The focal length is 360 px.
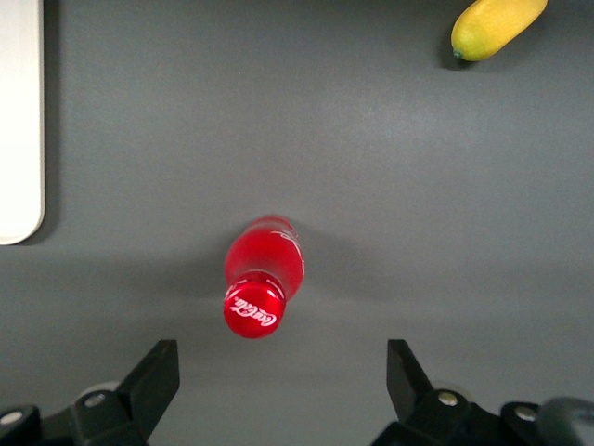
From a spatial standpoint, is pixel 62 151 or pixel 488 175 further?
pixel 488 175

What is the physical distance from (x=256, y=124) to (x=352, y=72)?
100 millimetres

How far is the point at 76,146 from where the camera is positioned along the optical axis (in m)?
0.319

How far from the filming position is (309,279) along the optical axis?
13.59 inches

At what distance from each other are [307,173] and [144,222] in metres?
0.158

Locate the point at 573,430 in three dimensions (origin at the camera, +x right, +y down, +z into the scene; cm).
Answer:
(7.5, 5.7, 9.8)

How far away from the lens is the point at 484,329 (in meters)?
0.363

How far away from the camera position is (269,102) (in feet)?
1.068

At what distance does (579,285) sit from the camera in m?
0.365

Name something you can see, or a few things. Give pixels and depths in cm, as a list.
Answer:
- bottle [263, 275]: 16.7 cm

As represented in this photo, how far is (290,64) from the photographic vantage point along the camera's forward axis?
0.323 meters

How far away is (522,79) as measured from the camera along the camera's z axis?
33.8cm

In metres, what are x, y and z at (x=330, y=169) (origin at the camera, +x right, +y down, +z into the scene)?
(0.027, -0.050, 0.336)

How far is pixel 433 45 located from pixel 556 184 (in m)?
0.183

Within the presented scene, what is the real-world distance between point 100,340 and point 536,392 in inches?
17.65

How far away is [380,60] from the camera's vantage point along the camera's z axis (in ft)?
1.075

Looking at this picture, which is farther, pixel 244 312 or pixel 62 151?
pixel 62 151

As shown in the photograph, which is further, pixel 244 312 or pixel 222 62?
pixel 222 62
